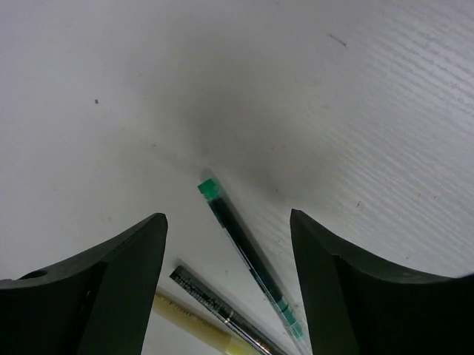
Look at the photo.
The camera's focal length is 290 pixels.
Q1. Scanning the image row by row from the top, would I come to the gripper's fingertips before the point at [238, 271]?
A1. yes

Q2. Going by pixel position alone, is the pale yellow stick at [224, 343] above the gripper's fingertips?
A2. no

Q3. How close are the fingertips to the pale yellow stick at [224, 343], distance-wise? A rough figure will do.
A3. 11 centimeters

